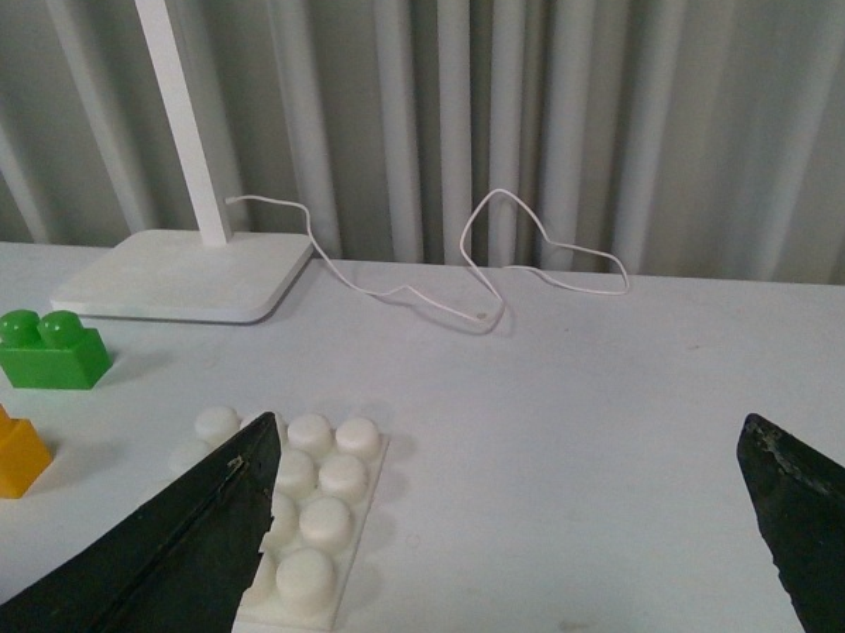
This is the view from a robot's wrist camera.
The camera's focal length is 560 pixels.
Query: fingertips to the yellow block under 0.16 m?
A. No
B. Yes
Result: A
